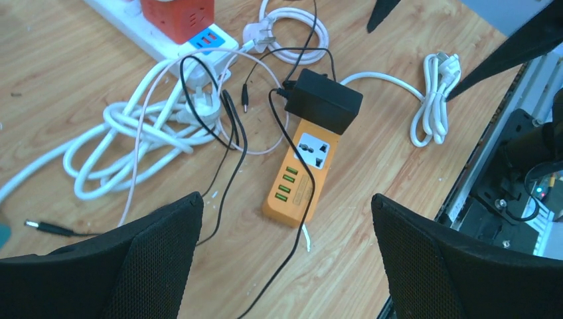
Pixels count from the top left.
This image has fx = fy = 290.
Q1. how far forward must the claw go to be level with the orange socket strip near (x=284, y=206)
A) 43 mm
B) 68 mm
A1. B) 68 mm

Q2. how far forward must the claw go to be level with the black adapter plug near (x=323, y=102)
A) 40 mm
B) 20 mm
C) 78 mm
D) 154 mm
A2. D) 154 mm

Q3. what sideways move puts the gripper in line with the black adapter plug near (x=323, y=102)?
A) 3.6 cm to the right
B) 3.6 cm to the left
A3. A) 3.6 cm to the right

